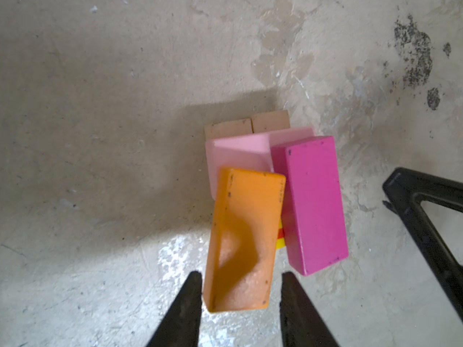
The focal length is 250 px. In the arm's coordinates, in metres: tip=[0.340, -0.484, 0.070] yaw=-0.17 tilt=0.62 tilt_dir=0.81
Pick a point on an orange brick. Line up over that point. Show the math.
Orange brick: pixel (243, 236)
Where the gripper would land: (230, 279)
Offset right in the image ≈ 0.006 m
Offset up in the image ≈ 0.016 m
Image right, in the arm's axes = (cos(yaw), sin(yaw)) = (cos(-0.17), sin(-0.17)) = (0.986, -0.169)
Image up, in the arm's axes = (-sin(yaw), cos(yaw)) = (0.169, 0.986)
Move = offset right * image right + offset up * image up = 0.006 * (0.986, -0.169) + 0.016 * (0.169, 0.986) = (0.009, 0.015) m
Target = tip + move = (0.340, -0.484) + (0.009, 0.015) = (0.349, -0.469) m
Length of the move = sqrt(0.009^2 + 0.015^2) = 0.017 m
Lined up already (within 0.02 m)? 0.017 < 0.02, so yes
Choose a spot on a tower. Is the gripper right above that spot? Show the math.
Tower: pixel (271, 175)
Where the gripper would land: (230, 279)
Offset right in the image ≈ 0.021 m
Offset up in the image ≈ 0.040 m
Image right, in the arm's axes = (cos(yaw), sin(yaw)) = (cos(-0.17), sin(-0.17)) = (0.986, -0.169)
Image up, in the arm's axes = (-sin(yaw), cos(yaw)) = (0.169, 0.986)
Move = offset right * image right + offset up * image up = 0.021 * (0.986, -0.169) + 0.040 * (0.169, 0.986) = (0.027, 0.036) m
Target = tip + move = (0.340, -0.484) + (0.027, 0.036) = (0.367, -0.448) m
Length of the move = sqrt(0.027^2 + 0.036^2) = 0.045 m
Lined up (within 0.02 m)? 0.045 >= 0.02, so no
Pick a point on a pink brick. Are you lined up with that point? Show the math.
Pink brick: pixel (241, 156)
Where the gripper would land: (230, 279)
Offset right in the image ≈ 0.010 m
Offset up in the image ≈ 0.048 m
Image right, in the arm's axes = (cos(yaw), sin(yaw)) = (cos(-0.17), sin(-0.17)) = (0.986, -0.169)
Image up, in the arm's axes = (-sin(yaw), cos(yaw)) = (0.169, 0.986)
Move = offset right * image right + offset up * image up = 0.010 * (0.986, -0.169) + 0.048 * (0.169, 0.986) = (0.018, 0.046) m
Target = tip + move = (0.340, -0.484) + (0.018, 0.046) = (0.358, -0.438) m
Length of the move = sqrt(0.018^2 + 0.046^2) = 0.049 m
Lined up (within 0.02 m)? 0.049 >= 0.02, so no
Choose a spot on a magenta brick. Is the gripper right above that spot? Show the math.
Magenta brick: pixel (313, 201)
Where the gripper would land: (230, 279)
Offset right in the image ≈ 0.042 m
Offset up in the image ≈ 0.028 m
Image right, in the arm's axes = (cos(yaw), sin(yaw)) = (cos(-0.17), sin(-0.17)) = (0.986, -0.169)
Image up, in the arm's axes = (-sin(yaw), cos(yaw)) = (0.169, 0.986)
Move = offset right * image right + offset up * image up = 0.042 * (0.986, -0.169) + 0.028 * (0.169, 0.986) = (0.046, 0.021) m
Target = tip + move = (0.340, -0.484) + (0.046, 0.021) = (0.386, -0.463) m
Length of the move = sqrt(0.046^2 + 0.021^2) = 0.051 m
Lined up (within 0.02 m)? 0.051 >= 0.02, so no
